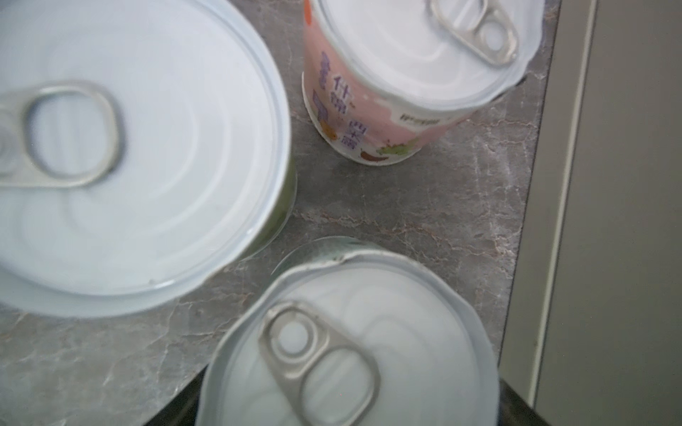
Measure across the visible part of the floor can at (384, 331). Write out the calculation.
Physical size ≈ 6.4 cm
Edges: (228, 331), (484, 331)
Size in pixels = 484 − 228 = 256 px
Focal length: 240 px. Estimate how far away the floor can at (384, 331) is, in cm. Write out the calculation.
Distance = focal length × physical size ÷ size in pixels = 240 × 6.4 ÷ 256 = 6.0 cm
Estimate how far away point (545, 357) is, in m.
0.115
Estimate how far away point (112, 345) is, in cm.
10.1
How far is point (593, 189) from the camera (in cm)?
11.4
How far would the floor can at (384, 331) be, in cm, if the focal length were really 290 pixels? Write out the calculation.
Distance = focal length × physical size ÷ size in pixels = 290 × 6.4 ÷ 256 = 7.2 cm
